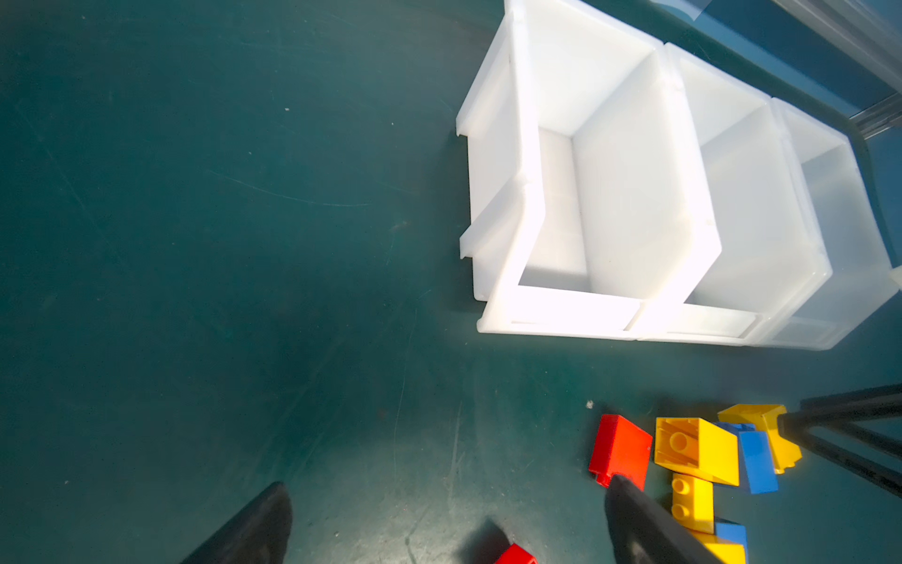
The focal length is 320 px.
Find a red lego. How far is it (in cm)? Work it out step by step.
Position in the image: (620, 449)
Edges: (594, 447), (650, 458)
Span in pixels = √((650 - 594)² + (458 - 447)²) = 57 px
True span ≈ 3.8 cm
Distance from the camera = focal length · true span / span in pixels = 320 · 3.8 / 57 = 21.3 cm
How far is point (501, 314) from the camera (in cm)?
16.9
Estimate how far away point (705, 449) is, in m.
0.21
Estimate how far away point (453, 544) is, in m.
0.17
